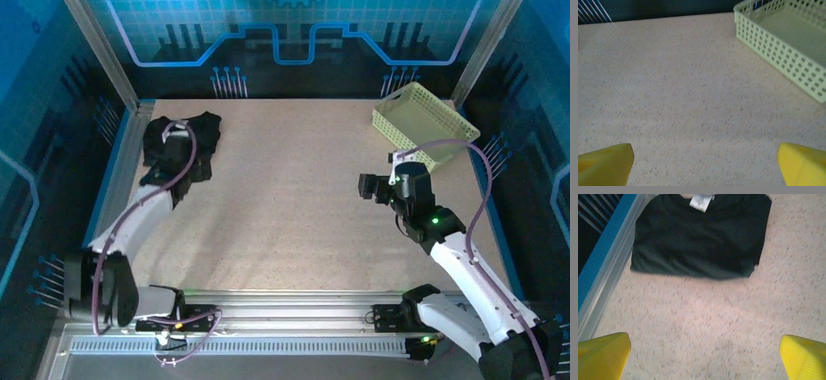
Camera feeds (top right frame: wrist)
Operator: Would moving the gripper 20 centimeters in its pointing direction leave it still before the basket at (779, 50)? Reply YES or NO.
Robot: YES
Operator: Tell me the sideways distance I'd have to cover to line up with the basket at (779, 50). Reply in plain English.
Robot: Compared with the fingertips, the basket at (779, 50) sits off to the side by 6 inches right.
